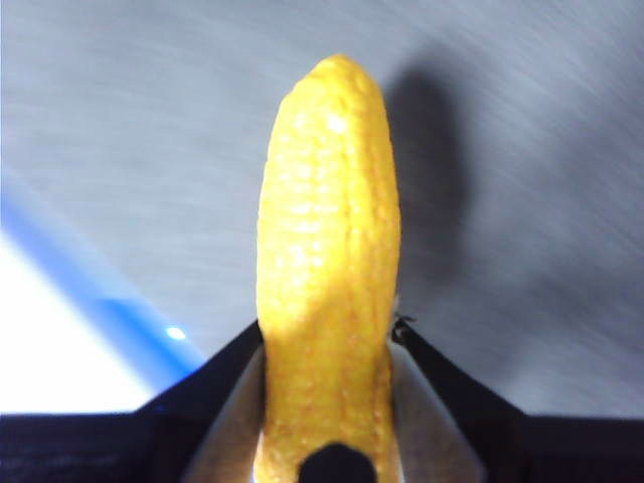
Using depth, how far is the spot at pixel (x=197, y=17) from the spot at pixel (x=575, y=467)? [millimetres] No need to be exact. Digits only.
185
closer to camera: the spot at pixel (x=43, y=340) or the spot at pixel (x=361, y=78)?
spot at pixel (x=361, y=78)
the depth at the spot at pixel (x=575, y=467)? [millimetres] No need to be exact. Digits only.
54
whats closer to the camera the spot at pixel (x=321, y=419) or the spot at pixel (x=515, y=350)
spot at pixel (x=321, y=419)
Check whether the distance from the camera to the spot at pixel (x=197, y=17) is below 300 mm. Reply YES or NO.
YES
